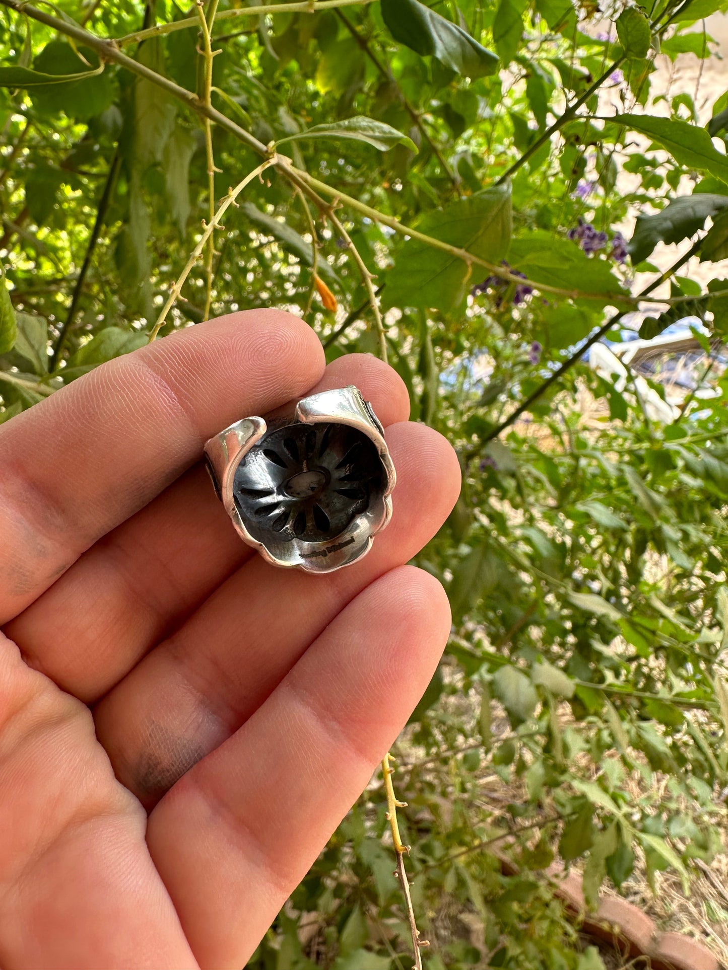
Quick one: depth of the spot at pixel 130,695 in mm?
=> Somewhere near 138 mm.
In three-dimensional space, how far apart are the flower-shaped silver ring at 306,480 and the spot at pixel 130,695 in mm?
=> 37 mm or so.
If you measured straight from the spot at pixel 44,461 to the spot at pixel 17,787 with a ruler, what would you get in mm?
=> Straight line: 39 mm.
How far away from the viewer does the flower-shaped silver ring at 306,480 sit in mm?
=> Somewhere near 141 mm.
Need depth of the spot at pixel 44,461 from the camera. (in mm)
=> About 128 mm from the camera.
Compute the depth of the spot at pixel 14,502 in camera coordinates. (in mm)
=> I'd estimate 128 mm.
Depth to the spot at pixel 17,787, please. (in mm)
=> 122 mm from the camera.
